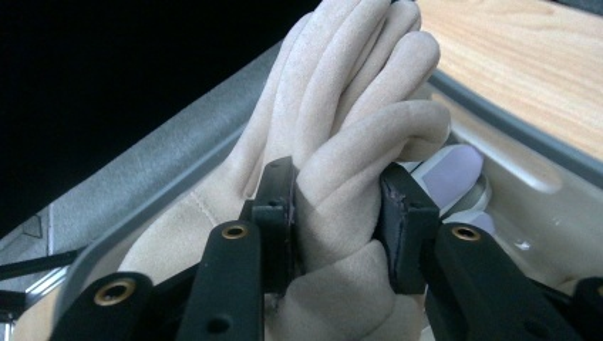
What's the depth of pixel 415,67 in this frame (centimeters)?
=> It's roughly 9.3 centimeters from the lens.
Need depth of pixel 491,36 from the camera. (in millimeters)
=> Pixel 491,36 sits about 274 millimeters away.
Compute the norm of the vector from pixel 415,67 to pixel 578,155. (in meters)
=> roughly 0.088 meters
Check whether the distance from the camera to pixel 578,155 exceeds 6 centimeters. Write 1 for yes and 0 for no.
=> 1
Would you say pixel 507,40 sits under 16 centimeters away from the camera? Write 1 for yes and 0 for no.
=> 0
